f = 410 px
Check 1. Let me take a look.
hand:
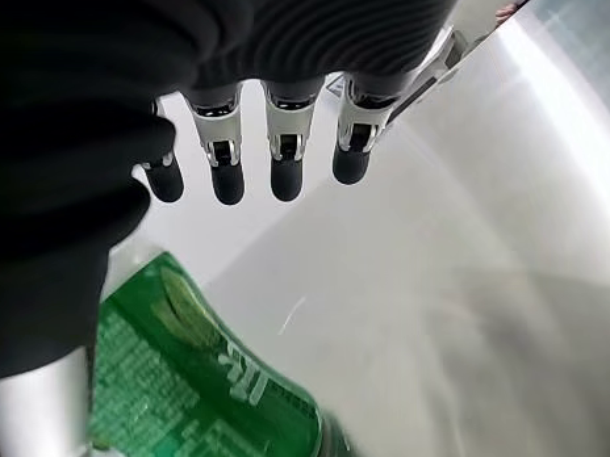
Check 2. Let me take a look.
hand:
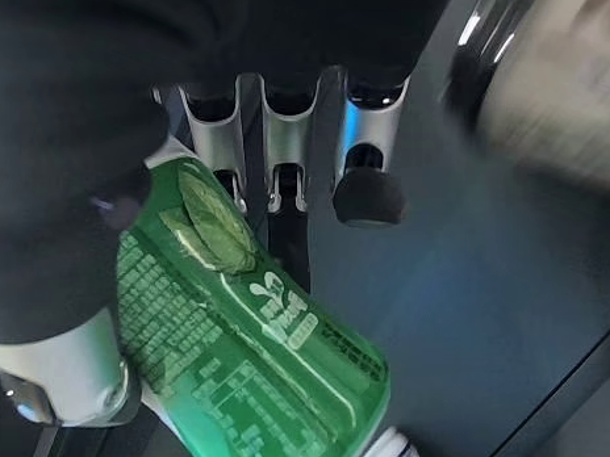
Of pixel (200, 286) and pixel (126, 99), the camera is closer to pixel (126, 99).
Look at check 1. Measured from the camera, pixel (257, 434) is 111 mm away.
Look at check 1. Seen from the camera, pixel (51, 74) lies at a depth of 45 mm.
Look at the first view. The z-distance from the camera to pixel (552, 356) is 141 mm.
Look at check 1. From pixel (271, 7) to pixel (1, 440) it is 78 mm.
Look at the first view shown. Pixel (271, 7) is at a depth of 65 mm.
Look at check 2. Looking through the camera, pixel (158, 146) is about 66 mm away.
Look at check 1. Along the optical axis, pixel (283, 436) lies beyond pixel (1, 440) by 56 mm.
